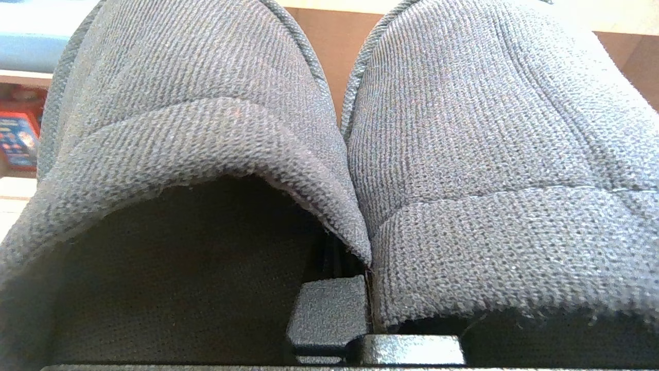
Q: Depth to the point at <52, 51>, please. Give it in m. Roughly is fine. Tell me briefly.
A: Depth: 0.67 meters.
